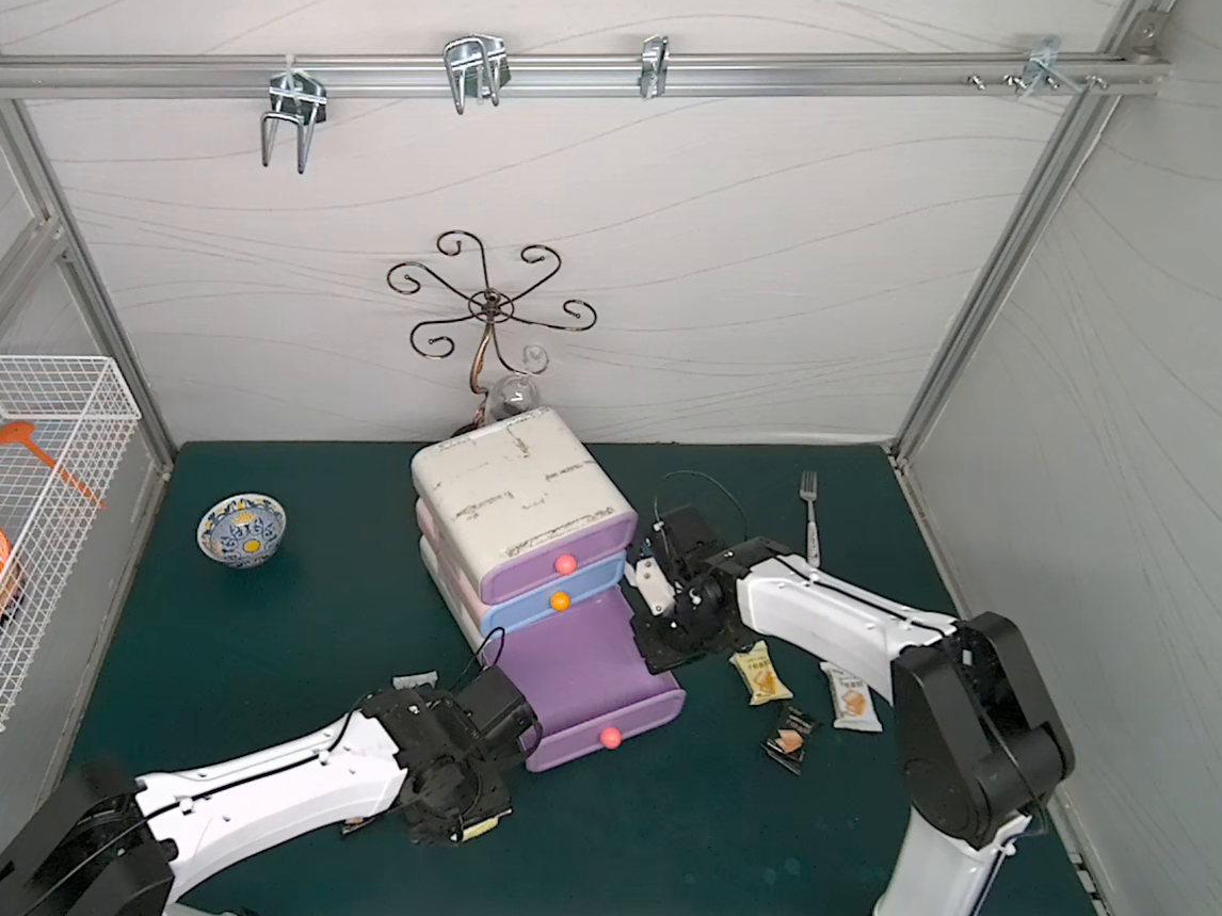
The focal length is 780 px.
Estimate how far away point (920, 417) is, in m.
1.200
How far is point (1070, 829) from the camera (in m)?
0.916
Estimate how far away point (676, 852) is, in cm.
85.1
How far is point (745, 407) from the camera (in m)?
1.214
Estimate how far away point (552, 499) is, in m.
0.877
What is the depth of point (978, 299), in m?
1.045
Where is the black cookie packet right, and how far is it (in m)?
(787, 744), 0.910 m
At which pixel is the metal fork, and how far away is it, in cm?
(809, 484), 119.7 cm
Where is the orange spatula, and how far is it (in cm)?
(17, 431), 79.4 cm
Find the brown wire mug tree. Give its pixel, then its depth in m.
(497, 314), 0.943 m
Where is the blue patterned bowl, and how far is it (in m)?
(240, 530), 1.103 m
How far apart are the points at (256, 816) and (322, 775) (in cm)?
5.4
